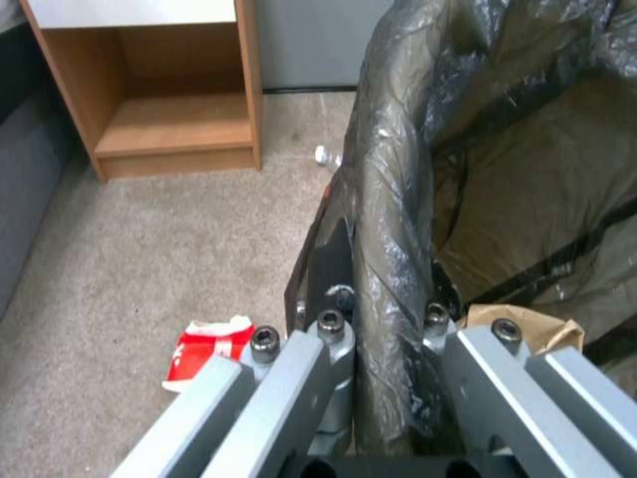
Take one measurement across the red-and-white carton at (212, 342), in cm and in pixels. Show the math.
Physical span ≈ 13.3 cm
Opposite edges: (170, 364), (251, 322)
Apparent span = √((251 - 170)² + (364 - 322)²) = 91 px
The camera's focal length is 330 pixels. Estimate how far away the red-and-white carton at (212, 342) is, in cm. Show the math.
Distance = focal length · physical span / apparent span = 330 · 13.3 / 91 = 48.2 cm
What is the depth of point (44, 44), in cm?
59.8
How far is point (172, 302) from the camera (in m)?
0.585
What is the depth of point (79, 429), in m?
0.459
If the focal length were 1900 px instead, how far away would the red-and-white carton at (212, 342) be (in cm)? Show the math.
Distance = focal length · physical span / apparent span = 1900 · 13.3 / 91 = 277.7 cm
